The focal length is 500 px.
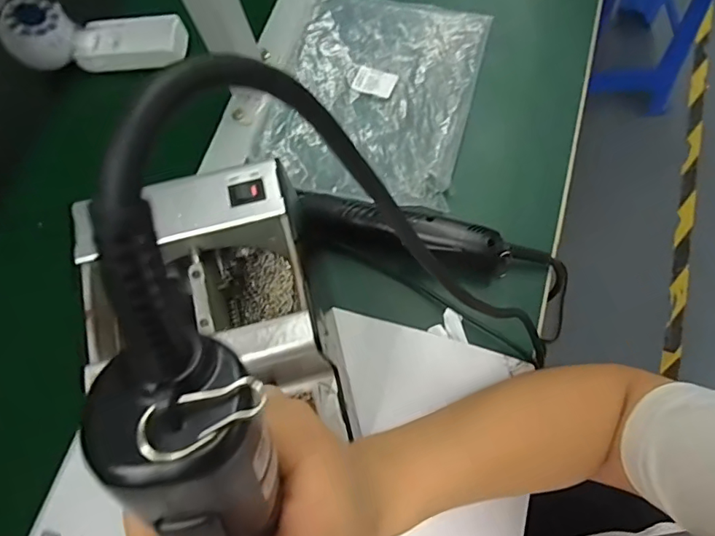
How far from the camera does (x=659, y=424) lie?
0.909 feet

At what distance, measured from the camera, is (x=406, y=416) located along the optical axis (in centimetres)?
37.0

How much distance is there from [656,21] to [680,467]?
1.545 metres

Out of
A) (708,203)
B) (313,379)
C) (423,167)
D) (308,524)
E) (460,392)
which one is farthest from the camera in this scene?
(708,203)

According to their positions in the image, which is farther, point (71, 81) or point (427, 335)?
point (71, 81)

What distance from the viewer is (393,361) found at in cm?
38.9

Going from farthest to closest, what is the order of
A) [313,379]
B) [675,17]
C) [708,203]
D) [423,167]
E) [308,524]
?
[708,203], [675,17], [423,167], [313,379], [308,524]

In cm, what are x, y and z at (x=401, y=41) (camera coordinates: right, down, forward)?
(4.7, -23.1, 51.5)

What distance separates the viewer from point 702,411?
0.854 ft

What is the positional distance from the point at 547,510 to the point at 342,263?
0.335m

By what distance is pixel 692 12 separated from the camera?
3.790ft

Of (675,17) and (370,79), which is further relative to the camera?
(675,17)

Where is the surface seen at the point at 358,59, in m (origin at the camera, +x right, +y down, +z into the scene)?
(0.004, -0.208, 0.509)

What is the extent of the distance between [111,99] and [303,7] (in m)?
0.222

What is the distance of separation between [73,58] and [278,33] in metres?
0.205

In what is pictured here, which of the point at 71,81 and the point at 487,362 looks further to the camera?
the point at 71,81

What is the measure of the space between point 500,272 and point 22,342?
0.470 metres

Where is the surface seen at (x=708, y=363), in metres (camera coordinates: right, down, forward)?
(1.401, 0.383, 1.865)

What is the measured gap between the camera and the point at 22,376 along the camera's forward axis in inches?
20.47

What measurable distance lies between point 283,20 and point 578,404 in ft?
1.552

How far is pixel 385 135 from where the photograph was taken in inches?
18.81

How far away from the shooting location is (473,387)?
0.379m

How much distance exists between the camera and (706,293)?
1.840 meters
